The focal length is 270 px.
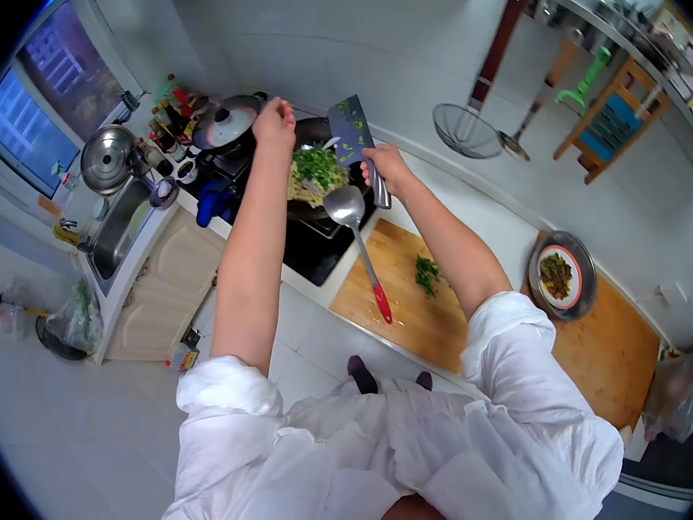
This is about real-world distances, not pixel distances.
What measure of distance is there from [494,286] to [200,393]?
342 mm

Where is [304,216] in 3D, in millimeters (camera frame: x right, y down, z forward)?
(-118, -122, 730)

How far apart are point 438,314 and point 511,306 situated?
430 millimetres

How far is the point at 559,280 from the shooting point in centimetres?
64.5

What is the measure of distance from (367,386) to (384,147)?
417 mm

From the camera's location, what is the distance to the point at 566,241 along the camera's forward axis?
2.057ft

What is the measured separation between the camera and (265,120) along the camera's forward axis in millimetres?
346

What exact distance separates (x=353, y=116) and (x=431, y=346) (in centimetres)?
58.8

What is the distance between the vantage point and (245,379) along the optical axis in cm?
20.0

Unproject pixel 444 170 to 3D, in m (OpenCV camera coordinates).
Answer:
(0.328, -0.305, 0.824)

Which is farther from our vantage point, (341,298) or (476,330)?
(341,298)

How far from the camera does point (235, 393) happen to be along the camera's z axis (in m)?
0.189

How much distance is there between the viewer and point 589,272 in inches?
23.66

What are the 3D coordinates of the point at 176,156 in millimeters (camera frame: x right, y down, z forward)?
(-715, -432, 882)

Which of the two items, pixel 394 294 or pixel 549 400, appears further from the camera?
pixel 394 294

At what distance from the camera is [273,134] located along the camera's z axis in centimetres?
34.3

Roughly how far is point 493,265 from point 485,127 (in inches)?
11.97

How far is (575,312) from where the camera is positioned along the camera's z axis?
0.600 meters

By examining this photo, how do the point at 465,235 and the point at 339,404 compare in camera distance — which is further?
the point at 465,235

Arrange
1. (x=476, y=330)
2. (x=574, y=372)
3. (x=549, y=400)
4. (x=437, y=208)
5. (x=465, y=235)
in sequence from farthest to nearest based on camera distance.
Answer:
(x=574, y=372), (x=437, y=208), (x=465, y=235), (x=476, y=330), (x=549, y=400)

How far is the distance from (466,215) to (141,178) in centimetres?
146.4

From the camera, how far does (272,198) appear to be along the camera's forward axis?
0.323m

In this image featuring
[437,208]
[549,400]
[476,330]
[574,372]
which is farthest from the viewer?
[574,372]
